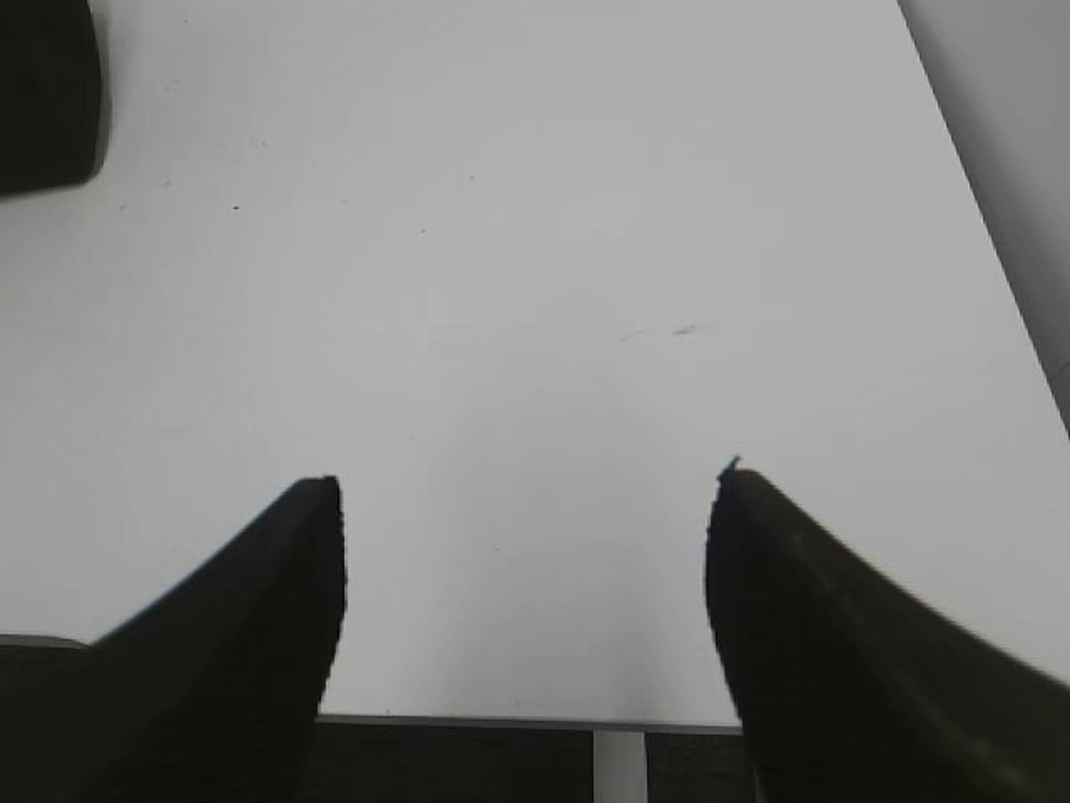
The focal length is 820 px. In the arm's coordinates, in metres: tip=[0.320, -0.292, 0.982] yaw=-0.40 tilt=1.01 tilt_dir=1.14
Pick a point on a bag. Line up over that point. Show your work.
Bag: pixel (49, 92)
Where the gripper would land: (493, 755)
Gap right in the image: about -0.209 m
Gap up in the image: about 0.274 m
Image right, in the arm's axes = (cos(yaw), sin(yaw)) = (cos(-0.40), sin(-0.40)) = (0.921, -0.389)
Image up, in the arm's axes = (-sin(yaw), cos(yaw)) = (0.389, 0.921)
Move = gap right * image right + gap up * image up = -0.209 * (0.921, -0.389) + 0.274 * (0.389, 0.921) = (-0.086, 0.334) m
New position = tip + move = (0.320, -0.292) + (-0.086, 0.334) = (0.234, 0.042) m
Distance to move = sqrt((-0.086)^2 + 0.334^2) = 0.345 m
Already lined up (within 0.02 m)? 0.345 >= 0.02, so no
